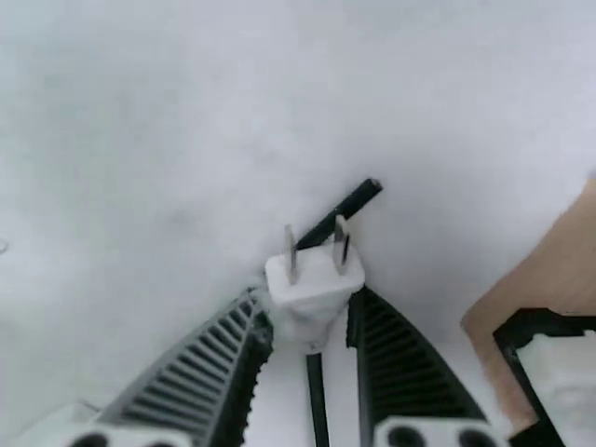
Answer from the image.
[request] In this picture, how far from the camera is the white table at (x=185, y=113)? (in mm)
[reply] 94
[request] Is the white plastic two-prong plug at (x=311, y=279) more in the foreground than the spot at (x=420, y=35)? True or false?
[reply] false
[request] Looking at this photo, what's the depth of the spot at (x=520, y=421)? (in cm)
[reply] 16.5
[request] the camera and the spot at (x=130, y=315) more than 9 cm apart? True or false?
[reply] true
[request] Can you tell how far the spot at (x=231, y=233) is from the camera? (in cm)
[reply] 11.5
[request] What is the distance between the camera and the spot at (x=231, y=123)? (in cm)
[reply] 9.5
